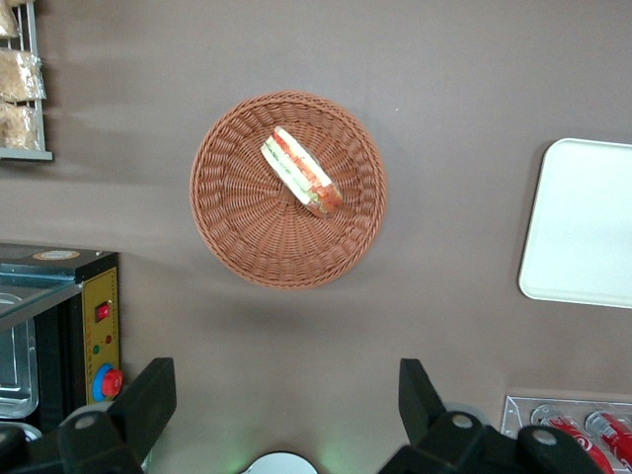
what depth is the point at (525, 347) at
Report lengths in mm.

Relative to the camera, the point at (525, 347) sits at a depth of 669 millimeters.

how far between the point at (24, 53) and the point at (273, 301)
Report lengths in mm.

Straight-line distance, the point at (24, 53) to the point at (273, 301): 522 millimeters.

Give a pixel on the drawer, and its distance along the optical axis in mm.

No drawer in view, so I can't say.

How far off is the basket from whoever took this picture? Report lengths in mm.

In this image, the depth of the basket is roughly 622 millimeters.

